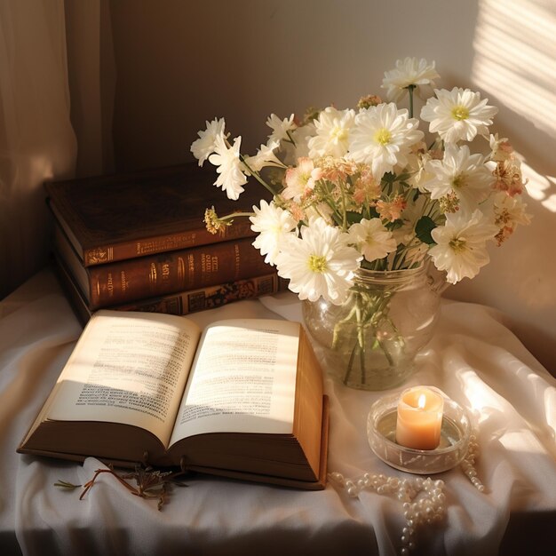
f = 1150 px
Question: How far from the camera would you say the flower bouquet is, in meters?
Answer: 0.98 meters from the camera.

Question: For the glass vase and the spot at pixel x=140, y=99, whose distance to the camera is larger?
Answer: The farther one is the spot at pixel x=140, y=99.

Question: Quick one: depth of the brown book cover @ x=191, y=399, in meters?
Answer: The camera is 0.98 meters from the brown book cover @ x=191, y=399.

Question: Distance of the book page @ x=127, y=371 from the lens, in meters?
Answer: Maybe 1.00 meters.

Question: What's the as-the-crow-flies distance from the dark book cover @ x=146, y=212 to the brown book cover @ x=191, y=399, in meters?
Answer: It's about 0.28 meters.

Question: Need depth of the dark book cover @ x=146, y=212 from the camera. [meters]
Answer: 1.19 meters.

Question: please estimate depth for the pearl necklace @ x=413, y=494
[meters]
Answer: The depth is 0.93 meters.

